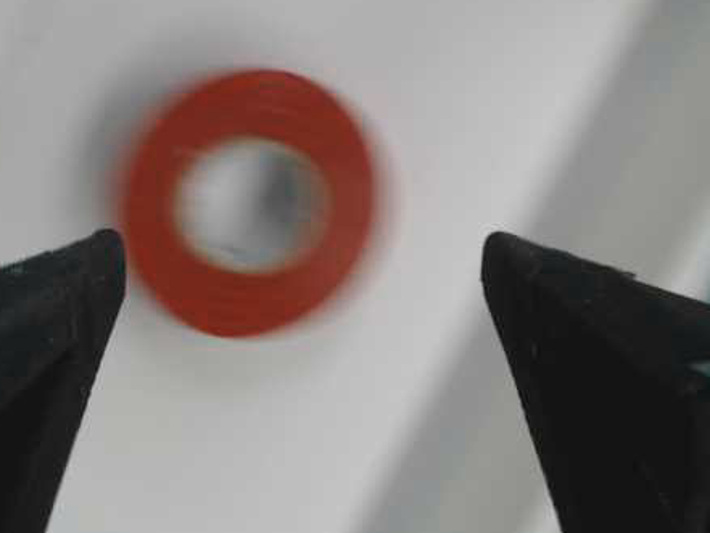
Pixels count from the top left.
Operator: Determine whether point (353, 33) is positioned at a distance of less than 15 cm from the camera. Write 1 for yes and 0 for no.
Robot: 0
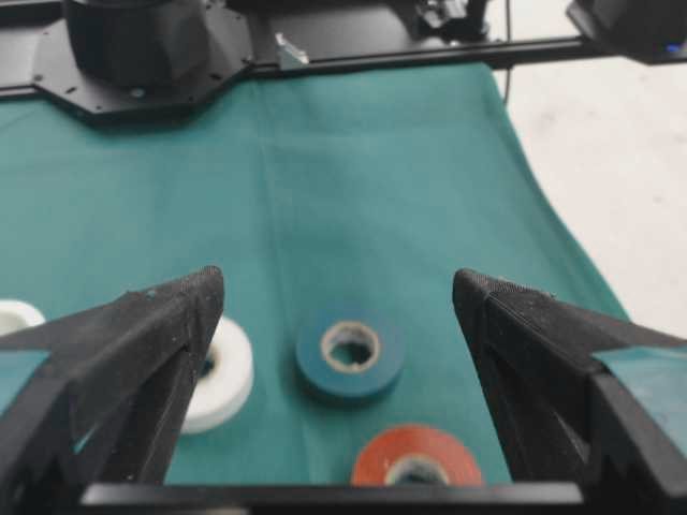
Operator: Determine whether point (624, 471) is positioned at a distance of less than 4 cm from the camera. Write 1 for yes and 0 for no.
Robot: 0
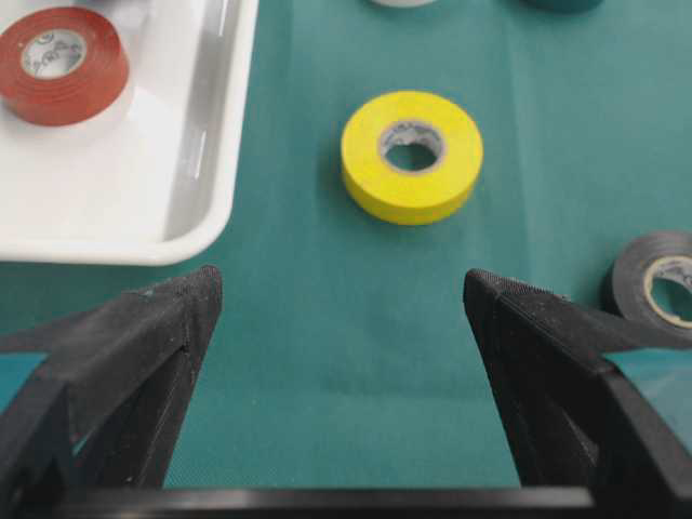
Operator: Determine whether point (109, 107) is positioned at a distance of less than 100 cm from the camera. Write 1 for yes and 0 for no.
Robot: 1
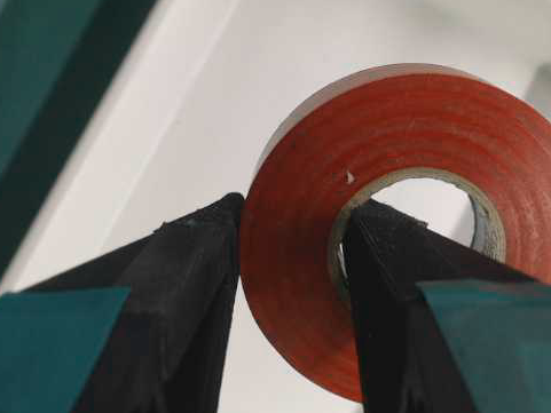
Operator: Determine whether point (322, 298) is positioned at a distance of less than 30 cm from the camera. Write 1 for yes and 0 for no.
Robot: 1
